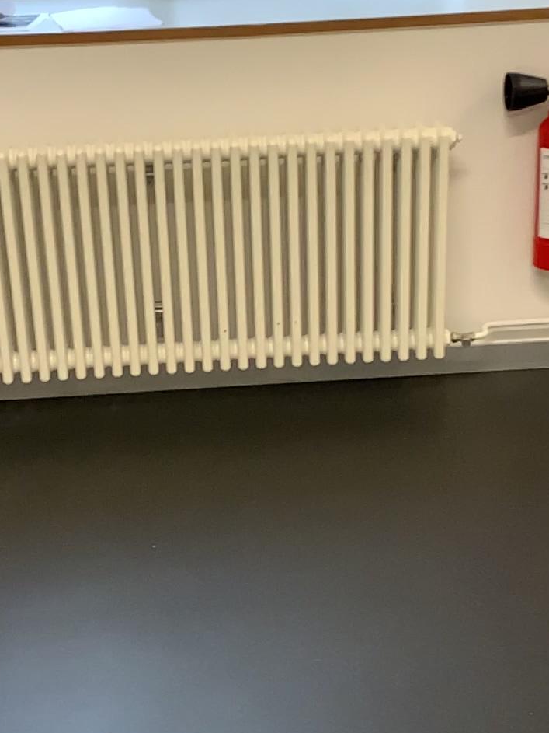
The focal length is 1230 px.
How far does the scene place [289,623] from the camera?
2389mm

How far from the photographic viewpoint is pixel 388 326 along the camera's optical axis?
10.6 ft

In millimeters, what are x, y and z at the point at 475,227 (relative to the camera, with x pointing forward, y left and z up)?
(3212, -525, 363)

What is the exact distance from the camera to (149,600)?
247cm

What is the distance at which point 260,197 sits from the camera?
3008 millimetres

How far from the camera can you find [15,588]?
2503 mm

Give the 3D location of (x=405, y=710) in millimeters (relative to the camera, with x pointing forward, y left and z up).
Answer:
(2156, -224, -585)

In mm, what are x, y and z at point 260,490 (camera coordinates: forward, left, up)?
(2842, 33, -280)

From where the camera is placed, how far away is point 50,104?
2982mm

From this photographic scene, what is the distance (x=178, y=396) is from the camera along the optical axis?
327cm

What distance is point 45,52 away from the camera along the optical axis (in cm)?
293

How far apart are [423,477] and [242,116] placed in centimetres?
98

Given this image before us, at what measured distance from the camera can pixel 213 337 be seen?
3.12 m
